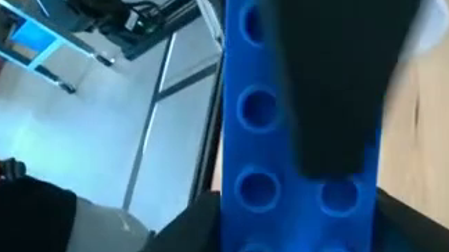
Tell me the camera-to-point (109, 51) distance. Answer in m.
3.52
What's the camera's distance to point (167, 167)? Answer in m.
2.12
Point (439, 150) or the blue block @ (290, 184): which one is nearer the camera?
blue block @ (290, 184)
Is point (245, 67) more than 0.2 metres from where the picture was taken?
No
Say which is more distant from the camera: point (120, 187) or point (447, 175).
point (120, 187)
